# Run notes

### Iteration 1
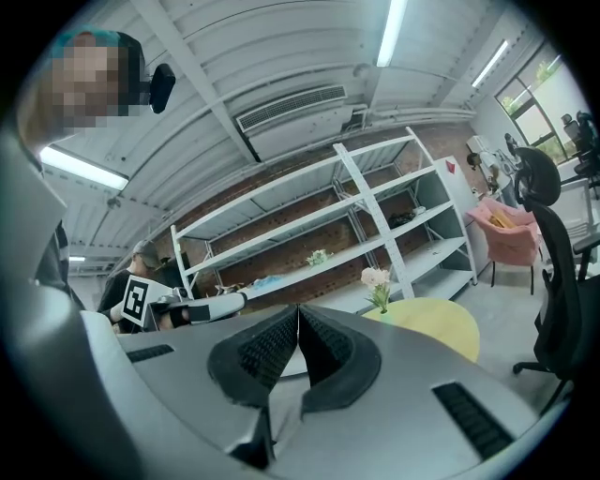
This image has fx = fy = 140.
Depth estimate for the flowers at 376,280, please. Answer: The image puts the flowers at 376,280 at a depth of 0.5 m.

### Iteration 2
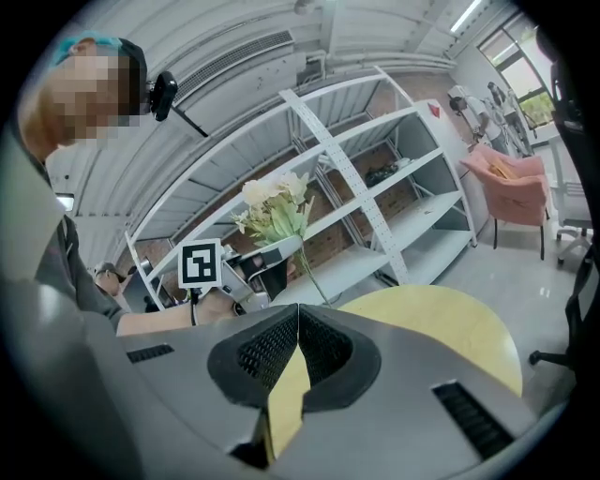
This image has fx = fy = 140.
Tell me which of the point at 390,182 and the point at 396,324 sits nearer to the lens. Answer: Of the point at 390,182 and the point at 396,324, the one in front from the camera's view is the point at 396,324.
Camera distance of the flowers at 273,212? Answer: The distance between the lens and the flowers at 273,212 is 0.2 m.
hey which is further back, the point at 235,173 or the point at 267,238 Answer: Of the point at 235,173 and the point at 267,238, the more remote from the camera is the point at 235,173.
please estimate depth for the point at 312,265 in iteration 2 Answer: The point at 312,265 in iteration 2 appears at a camera distance of 1.5 m.
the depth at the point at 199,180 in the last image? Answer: From the lens, the point at 199,180 in the last image is about 1.0 m away.

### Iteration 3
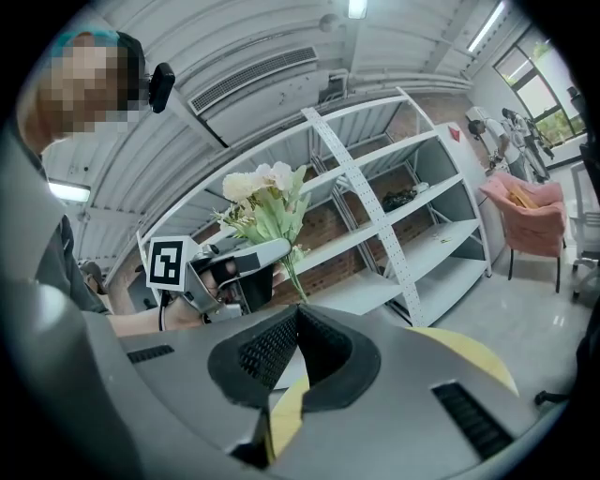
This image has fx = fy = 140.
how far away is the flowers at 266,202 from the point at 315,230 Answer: Straight-line distance, the point at 315,230 to the flowers at 266,202: 1.3 m.
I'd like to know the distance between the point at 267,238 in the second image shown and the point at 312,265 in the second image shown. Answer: Going straight from the point at 267,238 in the second image shown to the point at 312,265 in the second image shown covers 1.3 m.
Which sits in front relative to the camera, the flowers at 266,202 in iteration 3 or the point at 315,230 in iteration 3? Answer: Of the flowers at 266,202 in iteration 3 and the point at 315,230 in iteration 3, the shallower in depth is the flowers at 266,202 in iteration 3.
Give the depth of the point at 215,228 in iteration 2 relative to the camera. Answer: As far as I can tell, the point at 215,228 in iteration 2 is 1.0 m from the camera.
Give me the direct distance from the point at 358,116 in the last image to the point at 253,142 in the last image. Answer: The point at 358,116 in the last image and the point at 253,142 in the last image sit about 1.2 m from each other.
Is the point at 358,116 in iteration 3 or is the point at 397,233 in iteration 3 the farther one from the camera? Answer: Comparing the point at 358,116 in iteration 3 with the point at 397,233 in iteration 3, the object at greater depth is the point at 397,233 in iteration 3.
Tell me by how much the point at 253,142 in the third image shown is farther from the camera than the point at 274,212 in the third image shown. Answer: From the camera, the point at 253,142 in the third image shown is more distant than the point at 274,212 in the third image shown by 1.3 m.
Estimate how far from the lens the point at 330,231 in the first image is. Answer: In camera coordinates, the point at 330,231 in the first image has a depth of 1.8 m.
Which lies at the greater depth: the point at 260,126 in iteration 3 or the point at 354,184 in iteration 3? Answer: Given the point at 260,126 in iteration 3 and the point at 354,184 in iteration 3, the farther one from the lens is the point at 260,126 in iteration 3.
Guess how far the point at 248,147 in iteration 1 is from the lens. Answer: In camera coordinates, the point at 248,147 in iteration 1 has a depth of 1.7 m.
